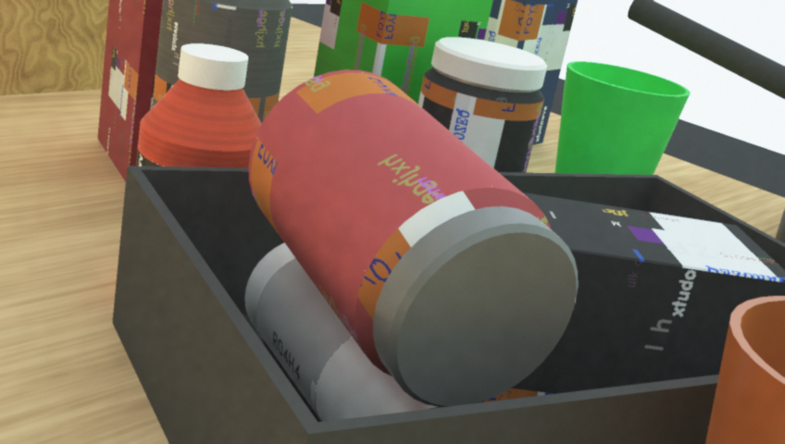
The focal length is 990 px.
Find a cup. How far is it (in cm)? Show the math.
Pixel: (616, 119)
Edges: (561, 115), (674, 128)
Apparent span = sqrt((674 - 561)^2 + (128 - 115)^2) = 114 px
True span ≈ 7.8 cm
Depth = focal length * true span / apparent span = 990 * 7.8 / 114 = 67.7 cm
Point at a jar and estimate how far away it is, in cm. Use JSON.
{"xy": [412, 239], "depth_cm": 30.3}
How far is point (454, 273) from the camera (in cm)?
29.5
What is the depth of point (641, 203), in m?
0.560
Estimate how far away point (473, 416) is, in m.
0.283
